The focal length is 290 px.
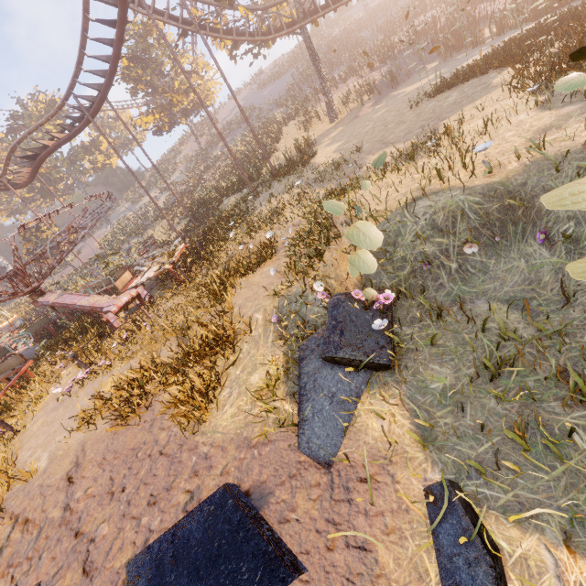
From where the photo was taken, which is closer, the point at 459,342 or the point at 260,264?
the point at 459,342

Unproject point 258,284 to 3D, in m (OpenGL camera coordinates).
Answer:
(-0.87, 0.22, -7.41)

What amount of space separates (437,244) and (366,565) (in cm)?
380

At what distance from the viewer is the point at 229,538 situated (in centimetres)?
286

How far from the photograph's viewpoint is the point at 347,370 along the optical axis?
11.7ft

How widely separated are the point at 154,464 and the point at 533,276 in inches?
224

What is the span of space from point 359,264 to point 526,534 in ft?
8.59

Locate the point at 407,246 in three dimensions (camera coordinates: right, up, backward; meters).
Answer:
(1.77, 0.71, -4.52)

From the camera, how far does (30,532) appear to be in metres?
4.27

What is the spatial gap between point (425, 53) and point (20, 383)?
102ft

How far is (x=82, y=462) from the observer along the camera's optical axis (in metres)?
4.93

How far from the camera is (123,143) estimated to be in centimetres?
5744

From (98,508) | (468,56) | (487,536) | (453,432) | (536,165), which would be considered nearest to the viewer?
(487,536)

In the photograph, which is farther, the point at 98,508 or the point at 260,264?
the point at 260,264

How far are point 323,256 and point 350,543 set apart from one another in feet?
13.4

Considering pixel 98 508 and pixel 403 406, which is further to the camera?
pixel 98 508

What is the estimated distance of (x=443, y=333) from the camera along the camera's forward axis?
362cm

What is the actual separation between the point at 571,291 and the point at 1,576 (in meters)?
8.03

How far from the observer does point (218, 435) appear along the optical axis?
4148 mm

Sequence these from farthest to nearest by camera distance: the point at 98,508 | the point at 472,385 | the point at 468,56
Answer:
the point at 468,56
the point at 98,508
the point at 472,385

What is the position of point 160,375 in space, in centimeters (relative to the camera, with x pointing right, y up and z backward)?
(-250, -157, -554)

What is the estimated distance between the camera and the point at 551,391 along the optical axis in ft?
8.42

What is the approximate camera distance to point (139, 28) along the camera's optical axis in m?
30.8
